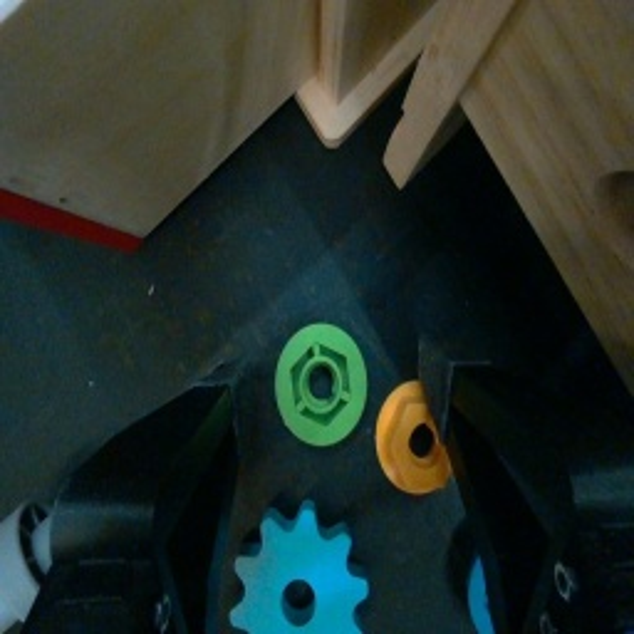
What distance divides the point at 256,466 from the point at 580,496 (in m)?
0.11

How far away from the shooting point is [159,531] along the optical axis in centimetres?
7.2

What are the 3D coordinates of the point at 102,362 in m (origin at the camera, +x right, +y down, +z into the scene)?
(-0.086, 0.014, 0.154)

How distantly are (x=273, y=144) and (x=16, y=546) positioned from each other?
0.453 ft

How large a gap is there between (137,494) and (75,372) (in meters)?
0.10

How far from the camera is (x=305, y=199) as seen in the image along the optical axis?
6.15 inches

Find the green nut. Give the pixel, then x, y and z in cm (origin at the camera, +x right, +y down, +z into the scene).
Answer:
(318, 385), at (0.0, 2.0, 15.0)

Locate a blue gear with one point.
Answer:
(295, 588)

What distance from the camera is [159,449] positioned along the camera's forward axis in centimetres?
8.3

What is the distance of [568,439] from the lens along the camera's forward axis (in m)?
0.08

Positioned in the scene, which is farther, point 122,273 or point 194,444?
point 122,273

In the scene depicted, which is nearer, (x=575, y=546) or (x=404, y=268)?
(x=575, y=546)

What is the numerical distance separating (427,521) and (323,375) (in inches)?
2.33

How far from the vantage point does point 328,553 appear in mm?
141

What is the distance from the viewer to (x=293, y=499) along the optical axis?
152mm

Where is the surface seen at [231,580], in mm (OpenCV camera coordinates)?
(-34, 78, 150)

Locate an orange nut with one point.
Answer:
[412, 439]

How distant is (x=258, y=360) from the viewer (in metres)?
0.15

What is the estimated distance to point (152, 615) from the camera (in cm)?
6.8

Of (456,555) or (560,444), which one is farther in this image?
(456,555)
